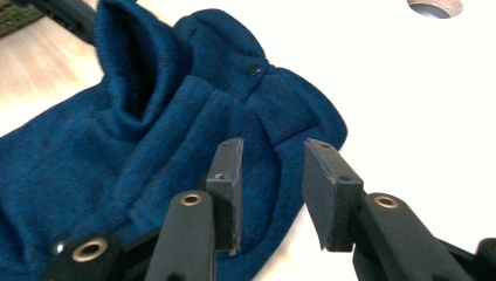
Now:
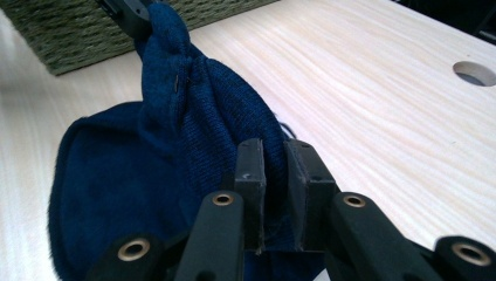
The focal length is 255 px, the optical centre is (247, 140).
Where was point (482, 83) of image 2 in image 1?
[446, 13]
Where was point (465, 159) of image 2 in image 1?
[413, 124]
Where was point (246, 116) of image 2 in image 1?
moved
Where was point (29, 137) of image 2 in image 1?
out of view
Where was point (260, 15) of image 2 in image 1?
out of view
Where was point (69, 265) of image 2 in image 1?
out of view
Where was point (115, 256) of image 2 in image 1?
on the gripper
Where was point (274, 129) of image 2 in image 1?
on the gripper
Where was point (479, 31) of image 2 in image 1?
out of view
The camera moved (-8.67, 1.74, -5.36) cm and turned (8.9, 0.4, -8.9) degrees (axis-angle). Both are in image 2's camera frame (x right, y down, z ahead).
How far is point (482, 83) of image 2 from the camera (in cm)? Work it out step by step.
Same point in image 1: (446, 13)
Lens distortion: small
Without the rotation = (446, 13) rotated by (-8.9, -0.4, 8.9) degrees = (446, 89)
Parallax in x = 446 − 482 = -36 px
Pixels from centre = 446 − 247 = 199 px
Depth = (focal length × move right − pixels from centre × move ahead) ÷ parallax = (255 × (-8.67) − 199 × (-5.36)) ÷ (-36) = (-2210.85 − (-1066.64)) ÷ (-36) = -1144.21 ÷ (-36) = 31.8 cm
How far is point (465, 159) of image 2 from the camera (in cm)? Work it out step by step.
Same point in image 1: (413, 124)
Lens distortion: small
Without the rotation = (413, 124) rotated by (-8.9, -0.4, 8.9) degrees = (410, 189)
Parallax in x = 410 − 465 = -55 px
Pixels from centre = 410 − 247 = 163 px
Depth = (focal length × move right − pixels from centre × move ahead) ÷ parallax = (255 × (-8.67) − 163 × (-5.36)) ÷ (-55) = (-2210.85 − (-873.68)) ÷ (-55) = -1337.17 ÷ (-55) = 24.3 cm
